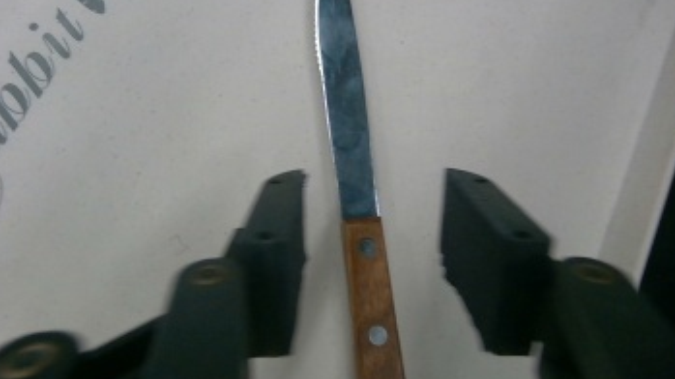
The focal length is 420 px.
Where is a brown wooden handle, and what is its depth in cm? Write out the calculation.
Position in the image: (378, 360)
Opposite edges: (352, 315), (393, 311)
Apparent size = √((393 − 352)² + (315 − 311)²) = 41 px
Real size ≈ 1.1 cm
Depth = focal length × real size ÷ apparent size = 420 × 1.1 ÷ 41 = 11.3 cm
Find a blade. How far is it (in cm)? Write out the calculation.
Position in the image: (335, 37)
Opposite edges: (323, 83), (361, 78)
Apparent size = √((361 − 323)² + (83 − 78)²) = 38 px
Real size ≈ 1.4 cm
Depth = focal length × real size ÷ apparent size = 420 × 1.4 ÷ 38 = 15.5 cm
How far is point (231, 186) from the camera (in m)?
0.143
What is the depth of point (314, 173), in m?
0.148
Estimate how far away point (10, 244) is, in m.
0.131
